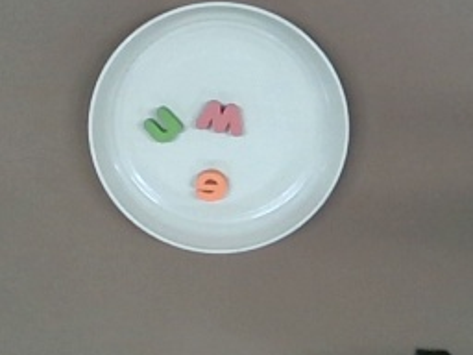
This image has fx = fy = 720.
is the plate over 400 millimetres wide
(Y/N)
N
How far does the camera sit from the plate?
556 millimetres
